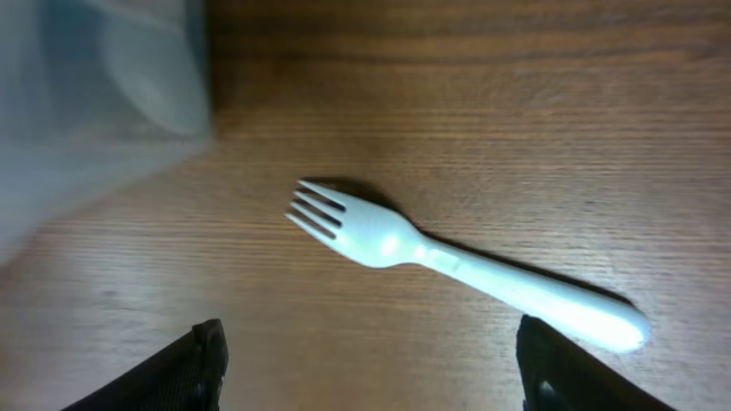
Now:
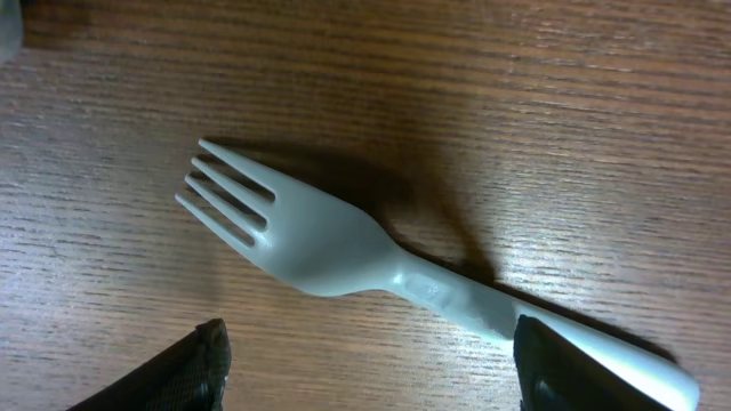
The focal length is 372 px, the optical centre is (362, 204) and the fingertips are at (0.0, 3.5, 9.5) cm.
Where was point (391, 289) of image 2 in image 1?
[420, 262]
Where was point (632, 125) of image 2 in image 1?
[559, 145]
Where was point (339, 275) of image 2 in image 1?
[386, 254]
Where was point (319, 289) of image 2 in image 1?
[373, 264]
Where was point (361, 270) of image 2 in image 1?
[399, 250]
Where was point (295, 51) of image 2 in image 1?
[350, 125]
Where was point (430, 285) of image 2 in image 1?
[445, 258]
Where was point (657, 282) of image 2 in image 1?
[603, 246]
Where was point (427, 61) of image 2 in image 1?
[425, 122]
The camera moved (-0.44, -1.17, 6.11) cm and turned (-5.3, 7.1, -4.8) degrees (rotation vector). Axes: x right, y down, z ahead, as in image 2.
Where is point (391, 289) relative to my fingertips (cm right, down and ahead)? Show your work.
Same point in image 1: (420, 262)
Lens distortion: small
Without the rotation = (420, 262) rotated by (5.3, -7.1, 4.8) degrees = (370, 229)
Disparity in y = 229 - 289 = -60 px
Pixels from centre = 229 - 204 = 25 px
Depth = (focal length * move down - pixels from centre * move ahead) / disparity = (372 * (-1.17) - 25 * 6.11) / (-60) = (-435.24 - 152.75) / (-60) = -587.99 / (-60) = 9.8 cm
Right of the camera = (x - centre x) * depth / focal length = (391 - 362) * 9.8 / 372 = 0.8 cm
Down from the camera = (y - centre y) * depth / focal length = (289 - 204) * 9.8 / 372 = 2.2 cm
Offset = (right, down, depth) - fingertips = (0.8, 2.2, 9.8) - (0.0, 3.5, 9.5) = (0.8, -1.3, 0.3) cm
Would the fingertips close on that exact spot? maybe
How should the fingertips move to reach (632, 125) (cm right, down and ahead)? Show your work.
Same point in image 1: (559, 145)
Lens distortion: small
Without the rotation = (559, 145) rotated by (5.3, -7.1, 4.8) degrees = (511, 128)
Disparity in x = 511 - 632 = -121 px
Pixels from centre = 511 - 362 = 149 px
Depth = (focal length * move right - pixels from centre * move ahead) / disparity = (372 * (-0.44) - 149 * 6.11) / (-121) = (-163.68 - 910.39) / (-121) = -1074.07 / (-121) = 8.9 cm
Right of the camera = (x - centre x) * depth / focal length = (632 - 362) * 8.9 / 372 = 6.5 cm
Down from the camera = (y - centre y) * depth / focal length = (125 - 204) * 8.9 / 372 = -1.9 cm
Offset = (right, down, depth) - fingertips = (6.5, -1.9, 8.9) - (0.0, 3.5, 9.5) = (6.5, -5.4, -0.6) cm
Would the fingertips close on that exact spot? no
